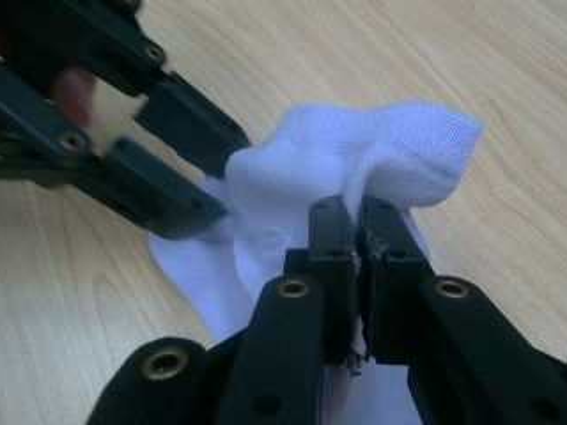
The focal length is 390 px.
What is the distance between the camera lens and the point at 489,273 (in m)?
0.167

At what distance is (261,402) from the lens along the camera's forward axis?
4.8 centimetres

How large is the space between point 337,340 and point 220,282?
9.5 cm

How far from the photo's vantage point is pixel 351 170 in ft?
0.313

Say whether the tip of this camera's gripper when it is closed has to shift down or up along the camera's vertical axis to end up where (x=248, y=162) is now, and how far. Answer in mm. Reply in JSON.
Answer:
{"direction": "up", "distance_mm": 20}

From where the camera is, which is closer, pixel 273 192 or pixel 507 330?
pixel 507 330

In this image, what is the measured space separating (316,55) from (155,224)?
155 mm

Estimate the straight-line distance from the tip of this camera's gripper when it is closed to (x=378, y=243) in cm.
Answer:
3.5

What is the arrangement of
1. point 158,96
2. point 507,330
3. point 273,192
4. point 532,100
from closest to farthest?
point 507,330 < point 273,192 < point 158,96 < point 532,100

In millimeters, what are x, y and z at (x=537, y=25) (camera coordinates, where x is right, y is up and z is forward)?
(174, 128, 250)

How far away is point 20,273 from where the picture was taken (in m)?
0.170

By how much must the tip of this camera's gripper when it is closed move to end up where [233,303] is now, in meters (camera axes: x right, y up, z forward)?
(-0.037, -0.030, 0.046)

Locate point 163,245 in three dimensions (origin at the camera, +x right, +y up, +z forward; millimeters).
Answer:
(-51, -14, 168)

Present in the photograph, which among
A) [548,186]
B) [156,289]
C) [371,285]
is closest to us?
[371,285]

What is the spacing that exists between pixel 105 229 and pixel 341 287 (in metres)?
0.141

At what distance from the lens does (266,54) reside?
0.235 meters

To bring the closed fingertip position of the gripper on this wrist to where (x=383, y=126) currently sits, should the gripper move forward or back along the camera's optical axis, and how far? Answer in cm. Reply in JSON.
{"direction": "back", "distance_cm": 2.0}

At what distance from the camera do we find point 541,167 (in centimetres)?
19.4

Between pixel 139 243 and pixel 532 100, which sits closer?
pixel 139 243

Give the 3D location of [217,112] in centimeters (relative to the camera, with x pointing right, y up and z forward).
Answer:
(-2.5, 3.8, 14.7)

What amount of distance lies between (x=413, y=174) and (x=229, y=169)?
1.95 inches

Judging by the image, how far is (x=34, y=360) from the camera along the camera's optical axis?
15.4 centimetres

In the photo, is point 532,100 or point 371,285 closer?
point 371,285

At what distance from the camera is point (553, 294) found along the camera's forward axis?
0.162m

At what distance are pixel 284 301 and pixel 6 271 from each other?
15.8 cm

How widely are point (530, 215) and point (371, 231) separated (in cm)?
14.4

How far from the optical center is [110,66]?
0.122m
